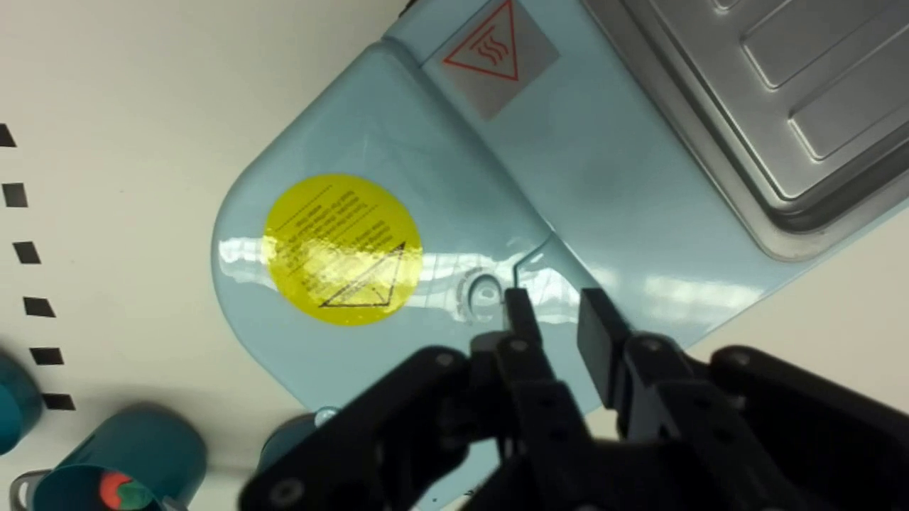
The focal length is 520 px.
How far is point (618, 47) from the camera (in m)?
0.183
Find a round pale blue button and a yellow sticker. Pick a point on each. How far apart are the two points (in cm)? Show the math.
Round pale blue button: pixel (485, 297), depth ≈ 21.4 cm
Yellow sticker: pixel (343, 250), depth ≈ 21.0 cm
Offset across the image ≈ 6.1 cm
Depth offset = 21.4 − 21.0 = 0.4 cm
Straight-line distance = √(offset across the image² + depth offset²) = √(6.1² + 0.4²) = 6.1 cm
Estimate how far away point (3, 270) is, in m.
0.448
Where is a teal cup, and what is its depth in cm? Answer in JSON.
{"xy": [135, 439], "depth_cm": 46.7}
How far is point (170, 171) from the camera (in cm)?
41.2
